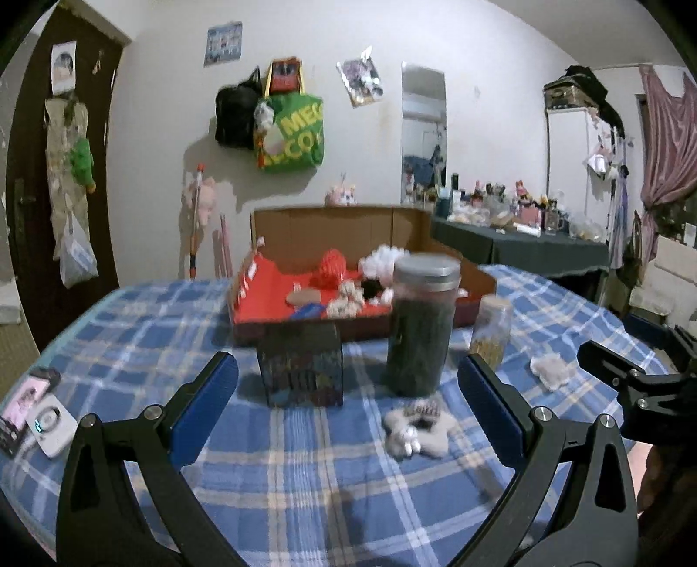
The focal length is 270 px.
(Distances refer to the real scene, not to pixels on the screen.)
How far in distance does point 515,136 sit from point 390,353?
6.534 ft

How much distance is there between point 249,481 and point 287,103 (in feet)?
4.228

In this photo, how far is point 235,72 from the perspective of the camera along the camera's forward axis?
3.316 ft

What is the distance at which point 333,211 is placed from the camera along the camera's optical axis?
51.9 centimetres

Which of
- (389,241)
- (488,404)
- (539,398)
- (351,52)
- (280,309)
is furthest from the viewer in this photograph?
(351,52)

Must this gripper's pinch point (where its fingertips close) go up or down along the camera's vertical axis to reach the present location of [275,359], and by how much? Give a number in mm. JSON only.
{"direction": "down", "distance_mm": 29}

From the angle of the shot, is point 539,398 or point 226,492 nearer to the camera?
point 226,492

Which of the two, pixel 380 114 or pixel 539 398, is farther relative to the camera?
pixel 380 114

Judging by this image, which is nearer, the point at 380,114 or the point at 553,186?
the point at 380,114

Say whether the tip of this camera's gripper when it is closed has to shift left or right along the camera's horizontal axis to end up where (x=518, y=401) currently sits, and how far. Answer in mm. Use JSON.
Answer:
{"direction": "right", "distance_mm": 57}

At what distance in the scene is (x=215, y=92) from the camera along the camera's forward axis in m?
1.028

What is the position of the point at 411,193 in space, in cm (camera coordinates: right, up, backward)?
(36.8, 47.9, -143.9)

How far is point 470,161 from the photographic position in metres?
1.441

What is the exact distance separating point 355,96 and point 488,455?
151.4cm

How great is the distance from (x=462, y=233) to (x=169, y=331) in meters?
1.072

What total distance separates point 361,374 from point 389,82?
59.94 inches

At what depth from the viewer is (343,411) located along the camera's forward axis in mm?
217

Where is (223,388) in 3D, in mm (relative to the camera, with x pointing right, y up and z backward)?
(-48, -43, -91)

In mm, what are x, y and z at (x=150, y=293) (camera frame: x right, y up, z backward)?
(-386, -30, -430)

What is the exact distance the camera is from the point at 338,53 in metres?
1.083

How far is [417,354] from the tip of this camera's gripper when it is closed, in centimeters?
11.0

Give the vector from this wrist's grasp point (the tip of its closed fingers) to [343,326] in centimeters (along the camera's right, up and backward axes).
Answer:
(-0.3, -2.0, -17.5)

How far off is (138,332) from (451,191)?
1.473m

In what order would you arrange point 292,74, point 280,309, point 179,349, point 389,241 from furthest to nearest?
point 292,74 > point 389,241 > point 280,309 > point 179,349

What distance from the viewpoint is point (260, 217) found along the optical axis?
495 millimetres

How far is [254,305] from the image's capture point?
0.356 m

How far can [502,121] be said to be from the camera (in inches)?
54.54
